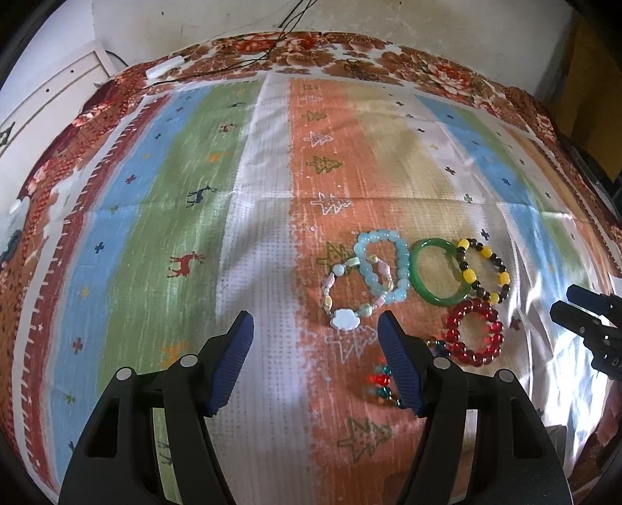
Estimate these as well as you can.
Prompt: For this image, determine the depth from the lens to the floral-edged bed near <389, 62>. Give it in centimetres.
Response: 55.2

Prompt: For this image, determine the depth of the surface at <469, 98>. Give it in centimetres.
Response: 54.7

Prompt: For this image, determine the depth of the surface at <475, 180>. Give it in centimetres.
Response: 29.4

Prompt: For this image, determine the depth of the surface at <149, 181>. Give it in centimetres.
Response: 24.4

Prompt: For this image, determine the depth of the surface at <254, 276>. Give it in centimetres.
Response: 19.2

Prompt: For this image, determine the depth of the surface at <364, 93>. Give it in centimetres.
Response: 41.9

